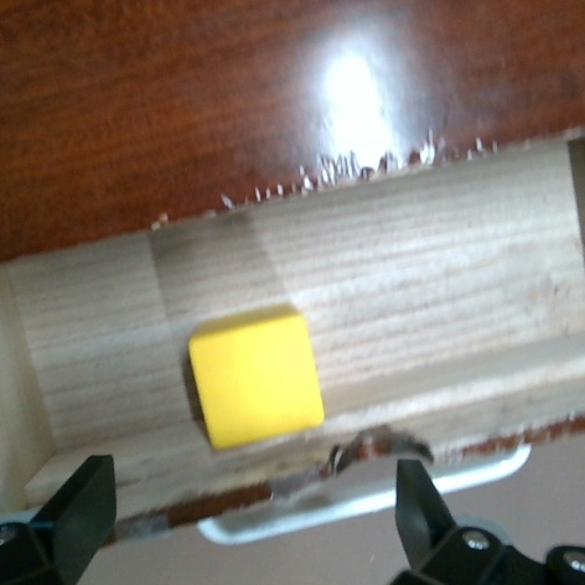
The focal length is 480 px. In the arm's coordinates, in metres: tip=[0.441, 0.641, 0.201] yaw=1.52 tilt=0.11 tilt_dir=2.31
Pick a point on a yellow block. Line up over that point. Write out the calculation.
Yellow block: at (254, 368)
Spot straight below the gripper: (258, 429)
Offset right in the image ≈ -0.001 m
Offset up in the image ≈ 0.027 m
Image right, in the arm's axes = (cos(yaw), sin(yaw)) = (cos(1.52), sin(1.52)) = (0.051, 0.999)
Image up, in the arm's axes = (-sin(yaw), cos(yaw)) = (-0.999, 0.051)
Move = offset right × image right + offset up × image up = -0.001 × (0.051, 0.999) + 0.027 × (-0.999, 0.051) = (-0.027, 0.000) m
Goal = tip + move = (0.441, 0.641) + (-0.027, 0.000) = (0.414, 0.641) m
Length of the move = √((-0.027)² + 0.000²) = 0.027 m
Lined up before the move (within 0.02 m)? 0.027 ≥ 0.02, so no
